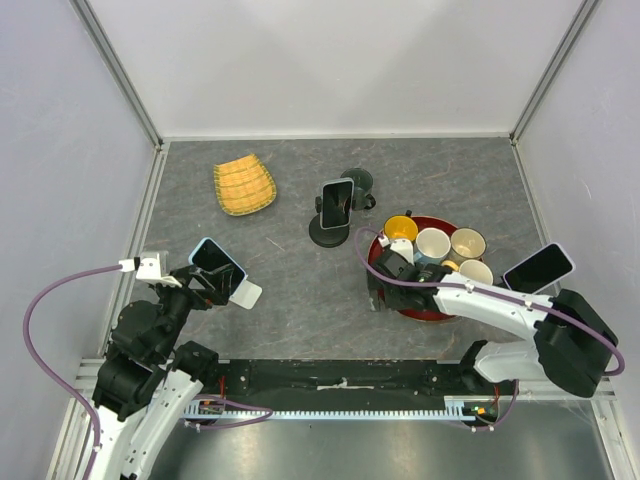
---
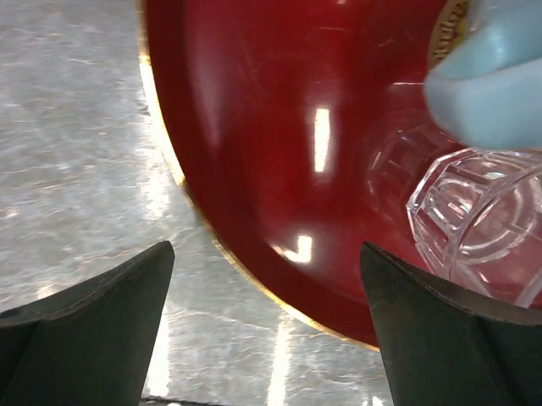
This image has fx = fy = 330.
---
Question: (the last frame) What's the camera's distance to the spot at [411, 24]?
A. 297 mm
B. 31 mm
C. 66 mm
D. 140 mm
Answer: D

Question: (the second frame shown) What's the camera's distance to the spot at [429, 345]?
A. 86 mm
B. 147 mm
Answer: A

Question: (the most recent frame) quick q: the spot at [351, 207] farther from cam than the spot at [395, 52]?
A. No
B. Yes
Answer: B

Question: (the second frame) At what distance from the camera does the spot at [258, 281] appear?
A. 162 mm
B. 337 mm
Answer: A

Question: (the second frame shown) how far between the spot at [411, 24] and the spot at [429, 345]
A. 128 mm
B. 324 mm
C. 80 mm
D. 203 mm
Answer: A

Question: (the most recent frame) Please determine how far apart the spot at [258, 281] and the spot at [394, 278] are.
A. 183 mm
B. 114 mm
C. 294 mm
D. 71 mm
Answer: D

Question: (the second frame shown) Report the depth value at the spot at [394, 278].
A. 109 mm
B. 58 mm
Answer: A

